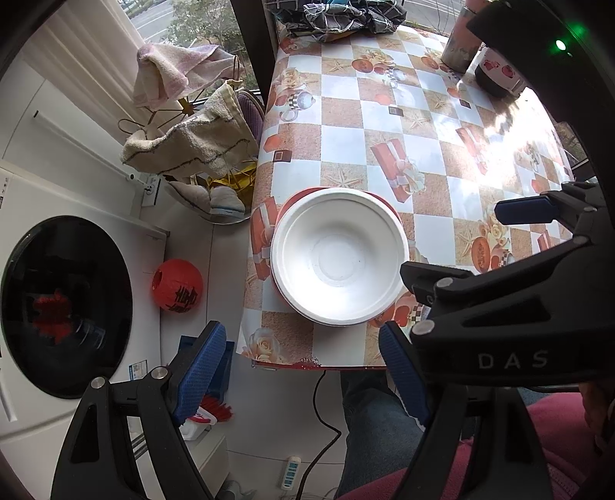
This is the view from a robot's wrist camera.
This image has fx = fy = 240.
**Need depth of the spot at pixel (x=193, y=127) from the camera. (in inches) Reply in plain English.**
The camera is separated from the spot at pixel (x=193, y=127) by 13.7 in.

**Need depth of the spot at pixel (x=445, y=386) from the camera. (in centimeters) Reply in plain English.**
The distance between the lens and the spot at pixel (x=445, y=386) is 6.5 cm.

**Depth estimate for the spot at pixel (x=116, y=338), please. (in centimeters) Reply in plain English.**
The spot at pixel (x=116, y=338) lies at roughly 54.2 cm from the camera.

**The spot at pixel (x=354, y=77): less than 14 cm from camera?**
No

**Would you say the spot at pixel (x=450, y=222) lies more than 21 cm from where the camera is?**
Yes

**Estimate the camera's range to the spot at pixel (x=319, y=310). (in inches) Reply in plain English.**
Relative to the camera, the spot at pixel (x=319, y=310) sits at a depth of 8.4 in.

